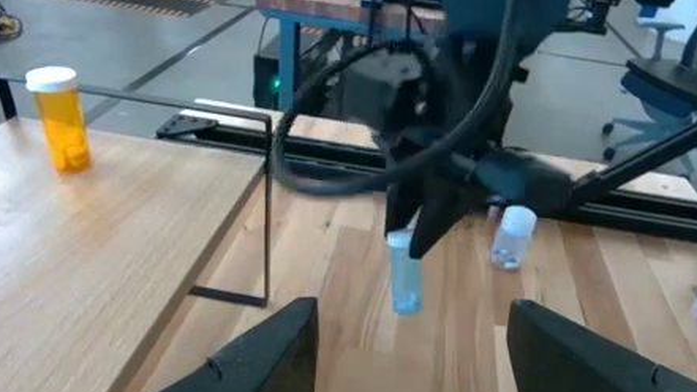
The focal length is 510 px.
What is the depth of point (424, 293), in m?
0.50
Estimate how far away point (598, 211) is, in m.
0.62
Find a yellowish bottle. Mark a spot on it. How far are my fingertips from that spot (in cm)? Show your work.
Where the fingertips would meet: pixel (423, 324), depth: about 11.0 cm
Yellowish bottle: pixel (51, 81), depth: about 29.9 cm
Forward = object depth - fingertip depth = 29.9 - 11.0 = 18.9 cm
Right of the fingertips: about -20.2 cm
Down from the fingertips: about -11.0 cm
Straight-line distance = sqrt(forward^2 + right^2 + down^2) = sqrt(18.9^2 + (-20.2)^2 + (-11.0)^2) = 29.8 cm
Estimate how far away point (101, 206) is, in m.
0.31
